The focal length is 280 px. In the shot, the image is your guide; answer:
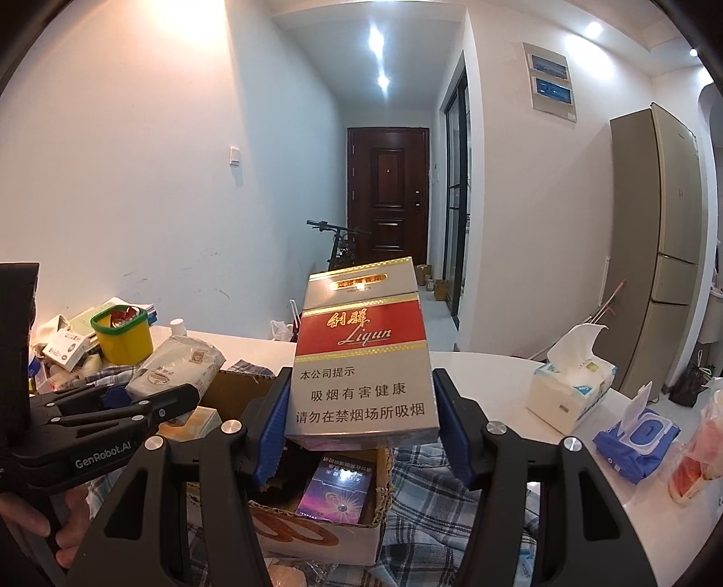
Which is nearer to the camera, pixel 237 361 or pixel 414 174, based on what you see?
pixel 237 361

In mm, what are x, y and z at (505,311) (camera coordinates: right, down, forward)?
(846, 59, 1462)

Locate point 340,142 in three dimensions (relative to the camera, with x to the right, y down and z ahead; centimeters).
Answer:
(-26.2, -210.7, 323.4)

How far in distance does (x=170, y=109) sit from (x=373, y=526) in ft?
4.008

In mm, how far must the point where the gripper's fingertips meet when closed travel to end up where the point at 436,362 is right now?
359

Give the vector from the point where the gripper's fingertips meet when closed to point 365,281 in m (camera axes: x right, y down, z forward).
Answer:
(0.001, -0.046, 0.005)

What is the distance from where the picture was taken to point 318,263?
2.778 meters

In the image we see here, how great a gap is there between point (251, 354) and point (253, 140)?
53.64 inches

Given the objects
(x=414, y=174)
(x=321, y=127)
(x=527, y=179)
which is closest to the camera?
(x=527, y=179)

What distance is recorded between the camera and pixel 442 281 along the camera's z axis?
300.1 centimetres

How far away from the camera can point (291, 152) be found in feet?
6.012

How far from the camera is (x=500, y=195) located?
4.137 feet

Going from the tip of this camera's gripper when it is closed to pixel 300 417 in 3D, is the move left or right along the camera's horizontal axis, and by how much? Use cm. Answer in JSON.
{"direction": "left", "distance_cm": 2.3}

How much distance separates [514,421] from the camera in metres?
0.304

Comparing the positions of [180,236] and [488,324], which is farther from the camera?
[488,324]

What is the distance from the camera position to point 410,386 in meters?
0.094

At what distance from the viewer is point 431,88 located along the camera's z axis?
2.425m

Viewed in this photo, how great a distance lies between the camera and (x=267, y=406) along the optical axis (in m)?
0.087

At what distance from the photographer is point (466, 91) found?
1.742 m

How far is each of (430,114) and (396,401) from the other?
4.309 meters

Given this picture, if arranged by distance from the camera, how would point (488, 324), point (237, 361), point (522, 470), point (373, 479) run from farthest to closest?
point (488, 324) → point (237, 361) → point (373, 479) → point (522, 470)

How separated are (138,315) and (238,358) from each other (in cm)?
22.1

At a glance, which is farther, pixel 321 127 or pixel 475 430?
pixel 321 127

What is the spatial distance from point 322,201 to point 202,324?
205.9 cm

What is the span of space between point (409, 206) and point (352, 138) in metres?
1.330

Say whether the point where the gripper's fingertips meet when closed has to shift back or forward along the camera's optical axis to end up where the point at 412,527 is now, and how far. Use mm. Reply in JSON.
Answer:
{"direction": "forward", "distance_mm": 39}

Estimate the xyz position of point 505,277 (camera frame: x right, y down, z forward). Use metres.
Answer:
(0.812, -0.132, 1.399)
